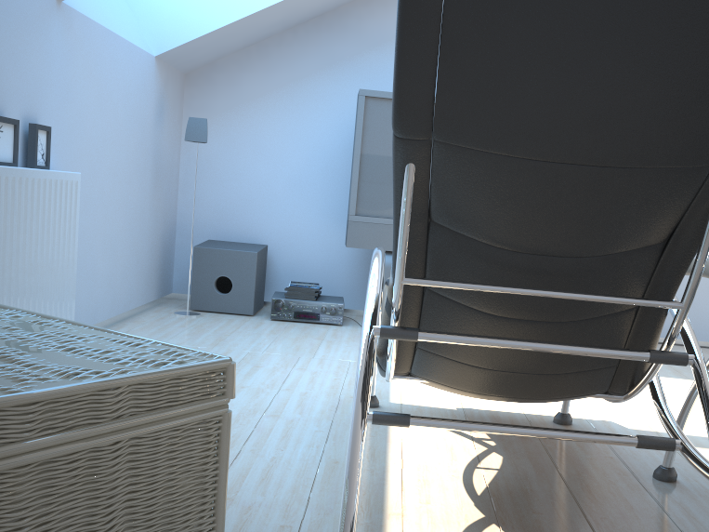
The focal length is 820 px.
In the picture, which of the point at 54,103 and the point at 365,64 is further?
the point at 365,64

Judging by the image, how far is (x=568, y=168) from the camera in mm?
1624

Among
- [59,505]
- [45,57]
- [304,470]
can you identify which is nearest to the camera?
[59,505]

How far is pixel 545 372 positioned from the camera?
2042 mm

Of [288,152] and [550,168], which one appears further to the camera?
[288,152]

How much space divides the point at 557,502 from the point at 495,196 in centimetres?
104

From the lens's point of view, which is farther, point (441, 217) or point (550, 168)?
point (441, 217)

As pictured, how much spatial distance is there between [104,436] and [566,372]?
123 centimetres

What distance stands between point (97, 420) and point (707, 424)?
1.25 metres

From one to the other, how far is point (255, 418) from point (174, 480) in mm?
1572

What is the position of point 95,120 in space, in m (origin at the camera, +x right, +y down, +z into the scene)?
(-1.24, -0.69, 4.05)

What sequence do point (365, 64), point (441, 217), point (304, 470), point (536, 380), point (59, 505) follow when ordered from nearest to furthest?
1. point (59, 505)
2. point (441, 217)
3. point (536, 380)
4. point (304, 470)
5. point (365, 64)

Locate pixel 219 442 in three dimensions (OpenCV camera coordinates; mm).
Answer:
(-233, 306, 1431)

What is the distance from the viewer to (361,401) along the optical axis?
1728 millimetres

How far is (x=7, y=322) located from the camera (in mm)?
1604

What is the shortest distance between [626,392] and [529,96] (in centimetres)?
95

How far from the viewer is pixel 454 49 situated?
153 centimetres

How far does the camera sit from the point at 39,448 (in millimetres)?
1119

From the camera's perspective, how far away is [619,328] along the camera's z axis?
6.44 feet

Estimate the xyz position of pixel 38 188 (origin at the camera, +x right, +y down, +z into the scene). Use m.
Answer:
(-1.19, -0.29, 3.20)

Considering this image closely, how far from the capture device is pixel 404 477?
7.87 ft

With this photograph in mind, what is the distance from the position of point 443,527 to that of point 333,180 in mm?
3769

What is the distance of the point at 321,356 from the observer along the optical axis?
13.5 feet
